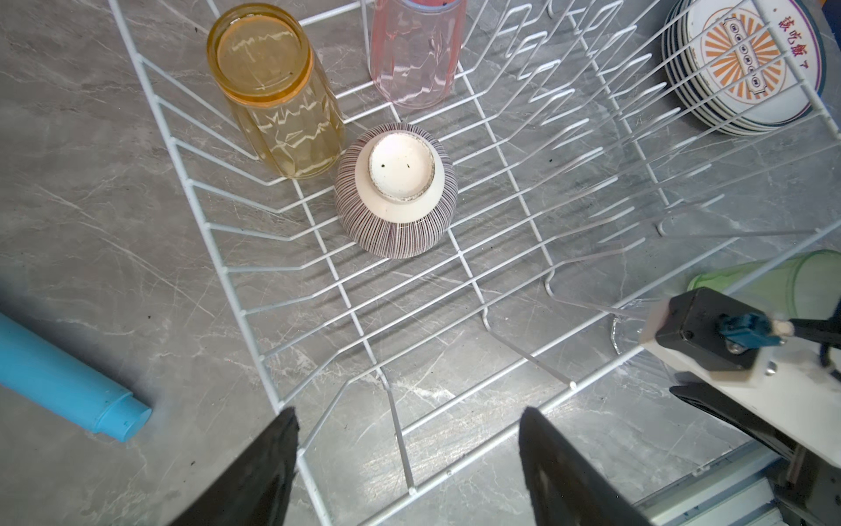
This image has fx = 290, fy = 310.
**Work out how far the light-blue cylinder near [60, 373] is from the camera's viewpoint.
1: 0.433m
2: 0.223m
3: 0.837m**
2

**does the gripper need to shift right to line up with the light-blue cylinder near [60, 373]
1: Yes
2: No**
2

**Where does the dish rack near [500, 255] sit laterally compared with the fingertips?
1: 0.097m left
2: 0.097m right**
2

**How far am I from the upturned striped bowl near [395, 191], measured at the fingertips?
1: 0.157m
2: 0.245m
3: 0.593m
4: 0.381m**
1

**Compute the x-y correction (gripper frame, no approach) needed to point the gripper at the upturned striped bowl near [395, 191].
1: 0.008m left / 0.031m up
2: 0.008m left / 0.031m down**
1

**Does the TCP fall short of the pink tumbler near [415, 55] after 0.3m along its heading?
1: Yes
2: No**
2

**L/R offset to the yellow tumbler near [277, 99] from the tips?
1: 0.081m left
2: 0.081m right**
1

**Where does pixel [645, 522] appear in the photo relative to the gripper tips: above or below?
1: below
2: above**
1

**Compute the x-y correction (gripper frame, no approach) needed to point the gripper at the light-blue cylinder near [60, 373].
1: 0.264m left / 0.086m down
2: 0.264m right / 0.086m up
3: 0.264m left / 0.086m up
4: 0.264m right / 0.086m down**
1

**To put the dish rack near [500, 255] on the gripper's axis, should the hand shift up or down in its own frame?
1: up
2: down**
2

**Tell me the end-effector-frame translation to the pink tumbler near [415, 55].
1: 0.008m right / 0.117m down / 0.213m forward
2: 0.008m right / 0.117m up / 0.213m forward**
2

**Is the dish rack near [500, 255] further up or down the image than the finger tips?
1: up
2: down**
1

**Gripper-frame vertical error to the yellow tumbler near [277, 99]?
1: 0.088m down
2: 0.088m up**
2

